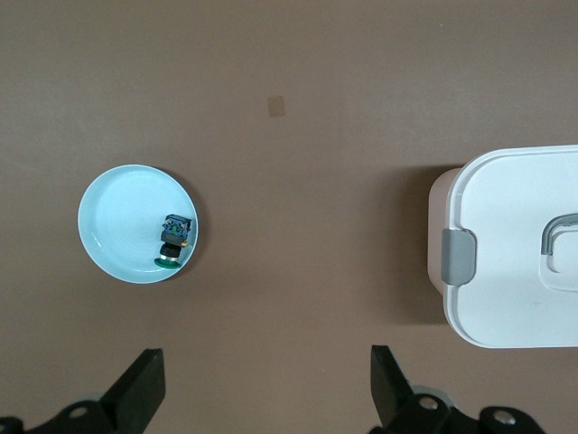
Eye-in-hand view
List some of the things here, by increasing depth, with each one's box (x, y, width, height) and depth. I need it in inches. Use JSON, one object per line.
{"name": "white plastic storage box", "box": [428, 146, 150, 202], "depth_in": 15.5}
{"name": "small toy figure", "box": [154, 214, 37, 55], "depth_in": 20.6}
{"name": "light blue plate", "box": [78, 165, 120, 119], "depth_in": 21.7}

